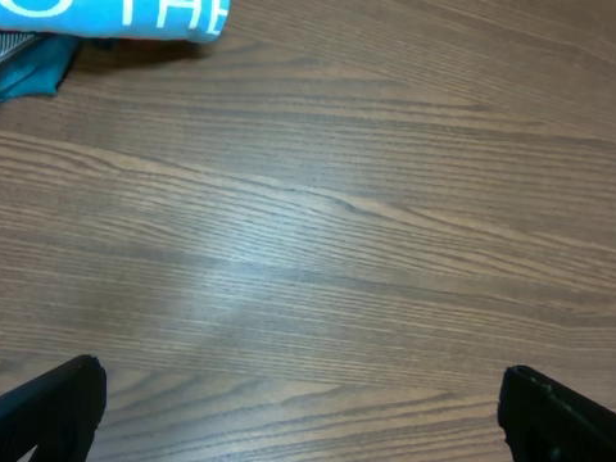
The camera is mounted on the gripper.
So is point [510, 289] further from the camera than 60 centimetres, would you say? no
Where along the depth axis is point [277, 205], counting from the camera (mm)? 353
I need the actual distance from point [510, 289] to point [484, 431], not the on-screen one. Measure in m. 0.137
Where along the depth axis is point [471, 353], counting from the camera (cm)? 39.1
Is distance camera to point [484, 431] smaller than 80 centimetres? yes
